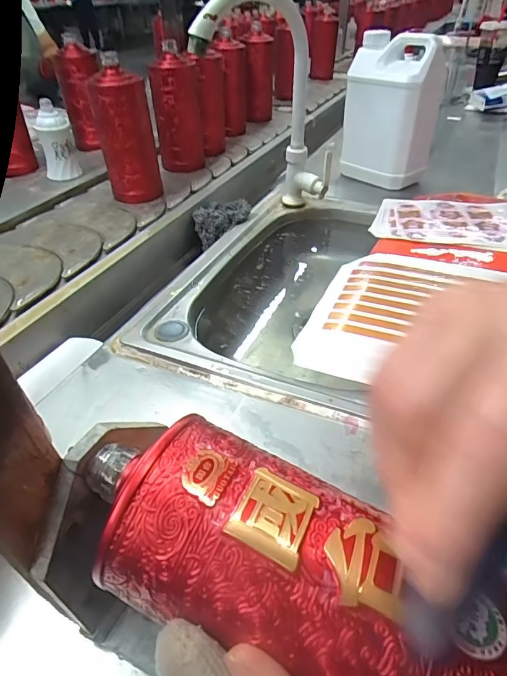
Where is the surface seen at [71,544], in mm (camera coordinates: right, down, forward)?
(-88, 100, 203)

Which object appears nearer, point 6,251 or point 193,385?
point 193,385

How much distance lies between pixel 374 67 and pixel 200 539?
0.81 meters

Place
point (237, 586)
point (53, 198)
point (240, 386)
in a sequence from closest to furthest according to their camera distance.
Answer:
point (237, 586)
point (240, 386)
point (53, 198)

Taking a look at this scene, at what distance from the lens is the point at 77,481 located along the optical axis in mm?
200

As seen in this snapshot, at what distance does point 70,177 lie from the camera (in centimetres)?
75.0

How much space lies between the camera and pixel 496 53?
144.3 cm

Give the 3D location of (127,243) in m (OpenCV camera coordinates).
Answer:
(-0.169, -0.127, 0.563)

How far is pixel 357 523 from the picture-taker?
16.6cm

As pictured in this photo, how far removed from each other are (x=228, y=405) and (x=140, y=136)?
0.46 meters

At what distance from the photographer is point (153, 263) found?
616 mm

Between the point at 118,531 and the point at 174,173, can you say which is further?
the point at 174,173

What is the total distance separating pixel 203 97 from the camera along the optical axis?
804 mm

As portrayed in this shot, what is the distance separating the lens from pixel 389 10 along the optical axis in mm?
2073

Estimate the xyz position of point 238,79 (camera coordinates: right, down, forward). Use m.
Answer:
(-0.032, -0.576, 0.933)

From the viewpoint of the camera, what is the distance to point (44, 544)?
19.6 centimetres

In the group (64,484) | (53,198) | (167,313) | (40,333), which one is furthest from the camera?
(53,198)

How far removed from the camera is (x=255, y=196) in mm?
926

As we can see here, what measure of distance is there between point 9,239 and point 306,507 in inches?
24.38

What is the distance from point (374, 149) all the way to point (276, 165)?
21.4 cm

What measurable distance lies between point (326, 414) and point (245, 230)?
0.39 m

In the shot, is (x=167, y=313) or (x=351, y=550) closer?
(x=351, y=550)

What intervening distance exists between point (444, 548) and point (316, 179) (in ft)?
2.15
